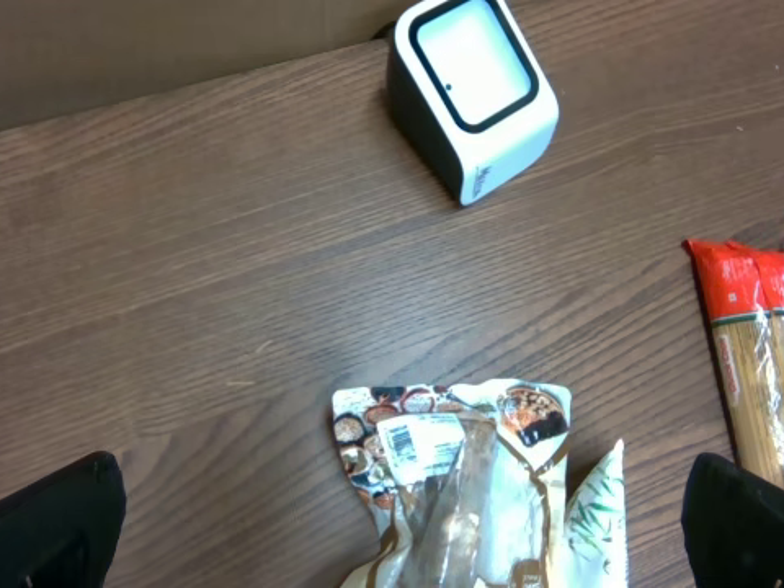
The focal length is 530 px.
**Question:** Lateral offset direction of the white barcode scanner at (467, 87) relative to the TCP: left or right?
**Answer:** Right.

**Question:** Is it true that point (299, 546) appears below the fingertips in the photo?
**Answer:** Yes.

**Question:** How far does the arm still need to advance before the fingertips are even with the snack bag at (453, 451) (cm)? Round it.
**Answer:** 17 cm.

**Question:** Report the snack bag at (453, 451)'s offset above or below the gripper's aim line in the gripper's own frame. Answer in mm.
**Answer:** Down 148 mm.

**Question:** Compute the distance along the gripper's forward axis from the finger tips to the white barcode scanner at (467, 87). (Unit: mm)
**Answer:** 304 mm.

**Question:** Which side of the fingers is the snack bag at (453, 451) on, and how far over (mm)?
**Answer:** Right 34 mm.

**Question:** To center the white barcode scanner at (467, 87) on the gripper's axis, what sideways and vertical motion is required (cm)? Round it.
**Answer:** Right 5 cm / up 4 cm.

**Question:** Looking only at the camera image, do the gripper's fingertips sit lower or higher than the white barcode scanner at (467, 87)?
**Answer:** Lower.

